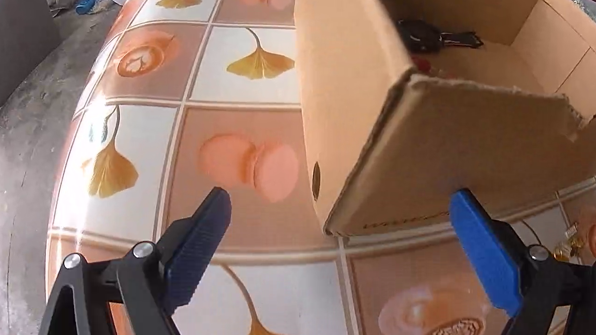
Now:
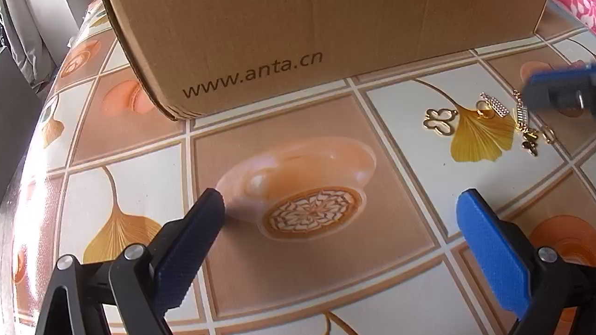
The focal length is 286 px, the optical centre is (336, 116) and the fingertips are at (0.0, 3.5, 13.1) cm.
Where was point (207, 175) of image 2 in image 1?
[368, 299]
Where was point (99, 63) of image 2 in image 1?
[180, 78]
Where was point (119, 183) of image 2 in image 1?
[256, 292]
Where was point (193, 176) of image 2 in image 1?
[354, 298]
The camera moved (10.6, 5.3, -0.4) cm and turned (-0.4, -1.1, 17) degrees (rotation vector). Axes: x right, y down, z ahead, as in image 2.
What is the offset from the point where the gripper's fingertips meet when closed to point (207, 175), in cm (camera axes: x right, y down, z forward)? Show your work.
Match in image 1: (368, 299)
Lens distortion: too large to triangulate
Depth: about 12.3 cm
Right of the camera: about -6.1 cm
Down from the camera: about 2.8 cm
Offset = (right, down, depth) - fingertips = (-6.1, 2.8, 12.3) - (0.0, 3.5, 13.1) = (-6.1, -0.7, -0.8) cm
Would closing now pinch that exact spot? no
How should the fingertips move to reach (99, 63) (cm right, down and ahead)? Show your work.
Match in image 1: (180, 78)
Lens distortion: too large to triangulate
Depth: about 19.0 cm
Right of the camera: about -21.6 cm
Down from the camera: about -4.8 cm
Offset = (right, down, depth) - fingertips = (-21.6, -4.8, 19.0) - (0.0, 3.5, 13.1) = (-21.6, -8.3, 5.9) cm
Would closing now pinch that exact spot? no
